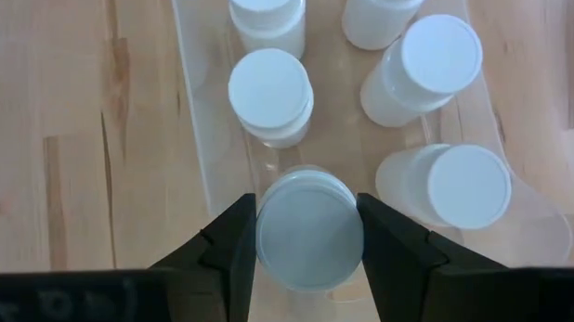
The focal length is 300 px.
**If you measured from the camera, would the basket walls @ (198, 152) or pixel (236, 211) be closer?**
pixel (236, 211)

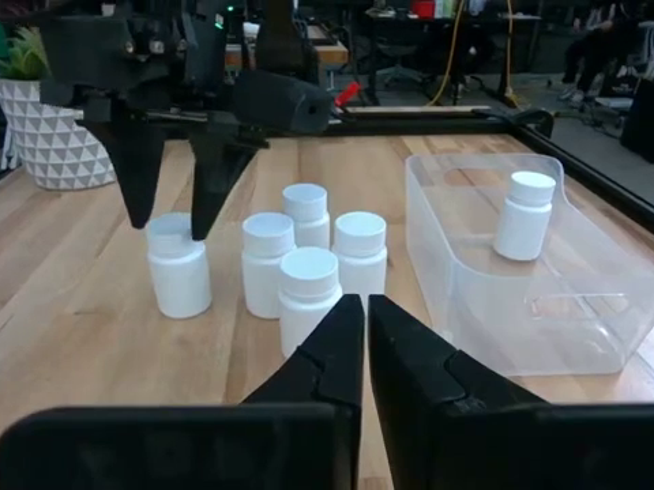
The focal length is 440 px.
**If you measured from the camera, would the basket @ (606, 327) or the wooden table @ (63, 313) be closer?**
basket

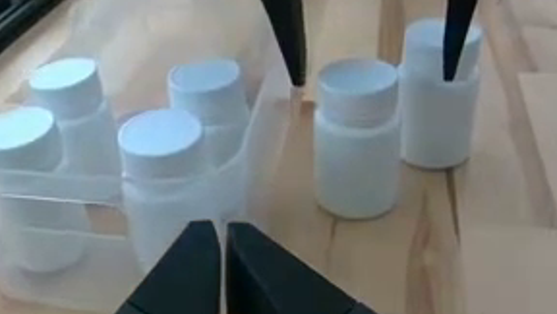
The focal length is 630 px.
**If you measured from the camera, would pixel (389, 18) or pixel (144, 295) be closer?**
pixel (144, 295)

